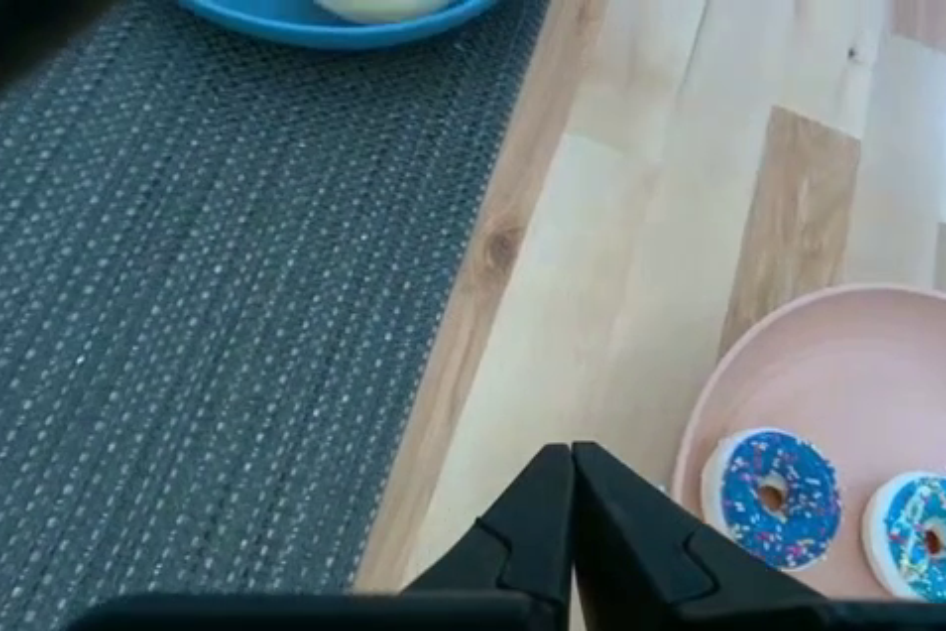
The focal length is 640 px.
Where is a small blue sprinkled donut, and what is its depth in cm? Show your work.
Pixel: (770, 483)
Opposite edges: (713, 457), (834, 532)
Size in pixels = √((834 − 713)² + (532 − 457)²) = 142 px
Physical size ≈ 4.8 cm
Distance = focal length × physical size / size in pixels = 640 × 4.8 / 142 = 21.6 cm
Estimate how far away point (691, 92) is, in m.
0.288
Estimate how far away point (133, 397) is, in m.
0.210
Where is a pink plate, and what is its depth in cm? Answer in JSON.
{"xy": [875, 368], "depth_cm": 25.6}
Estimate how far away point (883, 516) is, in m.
0.223
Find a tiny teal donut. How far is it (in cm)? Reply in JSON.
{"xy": [933, 536], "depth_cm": 22.7}
